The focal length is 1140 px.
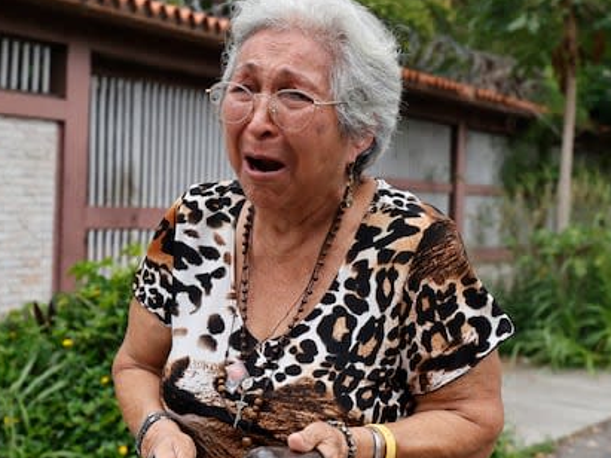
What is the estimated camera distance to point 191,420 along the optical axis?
2.15 metres

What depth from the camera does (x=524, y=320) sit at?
12346 mm

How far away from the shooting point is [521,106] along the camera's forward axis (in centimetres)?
1621

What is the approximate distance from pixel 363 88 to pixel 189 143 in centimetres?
832

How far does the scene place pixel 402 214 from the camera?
7.12 feet

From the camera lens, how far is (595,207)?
13303mm

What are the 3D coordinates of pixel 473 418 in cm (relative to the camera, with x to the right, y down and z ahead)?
(31, 34, 208)

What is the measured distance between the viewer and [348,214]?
2197 mm

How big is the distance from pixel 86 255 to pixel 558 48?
20.2 ft

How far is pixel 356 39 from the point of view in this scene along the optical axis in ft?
7.03

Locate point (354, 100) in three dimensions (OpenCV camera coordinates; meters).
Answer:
(0.09, -0.24, 2.15)

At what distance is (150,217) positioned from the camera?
32.2 ft

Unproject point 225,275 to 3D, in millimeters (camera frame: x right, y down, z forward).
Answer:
(-156, 91, 2221)

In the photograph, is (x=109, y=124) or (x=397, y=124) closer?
(x=397, y=124)

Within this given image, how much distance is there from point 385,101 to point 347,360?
51 cm

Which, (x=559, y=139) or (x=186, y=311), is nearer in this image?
(x=186, y=311)

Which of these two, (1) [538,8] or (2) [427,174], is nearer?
(1) [538,8]

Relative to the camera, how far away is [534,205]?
44.8 feet

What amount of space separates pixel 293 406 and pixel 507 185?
49.6ft

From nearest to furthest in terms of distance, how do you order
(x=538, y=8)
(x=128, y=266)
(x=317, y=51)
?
(x=317, y=51) → (x=128, y=266) → (x=538, y=8)

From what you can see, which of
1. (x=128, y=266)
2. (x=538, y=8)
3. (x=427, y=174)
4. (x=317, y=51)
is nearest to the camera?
(x=317, y=51)

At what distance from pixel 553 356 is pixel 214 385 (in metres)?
9.81

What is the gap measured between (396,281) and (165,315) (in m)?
0.49
